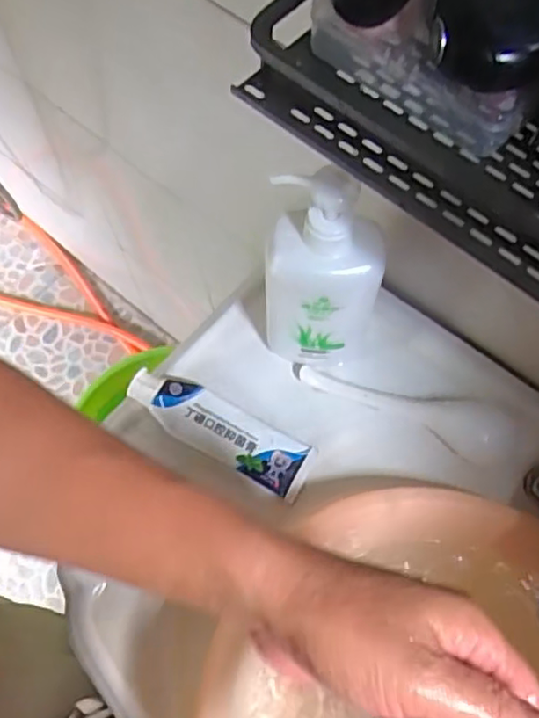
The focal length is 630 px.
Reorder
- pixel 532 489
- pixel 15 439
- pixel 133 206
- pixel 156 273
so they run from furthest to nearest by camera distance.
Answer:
1. pixel 156 273
2. pixel 133 206
3. pixel 532 489
4. pixel 15 439

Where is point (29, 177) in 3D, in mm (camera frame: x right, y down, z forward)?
(-496, -374, 1333)

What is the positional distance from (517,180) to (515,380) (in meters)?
0.28

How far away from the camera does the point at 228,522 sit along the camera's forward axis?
261 millimetres

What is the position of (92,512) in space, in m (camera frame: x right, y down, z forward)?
(-0.076, 0.067, 0.274)

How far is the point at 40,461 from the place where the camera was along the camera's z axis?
0.28 metres

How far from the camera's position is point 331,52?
35.8 centimetres

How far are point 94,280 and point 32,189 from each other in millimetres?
253

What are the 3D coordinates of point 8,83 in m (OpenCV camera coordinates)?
(-0.410, -0.433, 1.018)

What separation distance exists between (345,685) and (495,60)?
0.915 ft

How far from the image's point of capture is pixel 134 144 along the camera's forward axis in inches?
34.01

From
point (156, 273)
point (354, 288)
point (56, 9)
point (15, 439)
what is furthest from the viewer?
point (156, 273)

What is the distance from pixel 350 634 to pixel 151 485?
10.1 centimetres

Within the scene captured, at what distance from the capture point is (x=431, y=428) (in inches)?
22.52

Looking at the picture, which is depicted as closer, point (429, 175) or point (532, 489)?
point (429, 175)

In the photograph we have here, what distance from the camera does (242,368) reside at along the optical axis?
1.990 ft

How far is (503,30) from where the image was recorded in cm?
29.4

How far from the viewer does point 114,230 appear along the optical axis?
1203mm

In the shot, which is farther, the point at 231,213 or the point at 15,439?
the point at 231,213

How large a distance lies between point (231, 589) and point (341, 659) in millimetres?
52

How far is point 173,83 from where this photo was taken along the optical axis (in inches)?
27.50

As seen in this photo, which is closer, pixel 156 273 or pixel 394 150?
pixel 394 150

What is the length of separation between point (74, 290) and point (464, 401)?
115.8cm
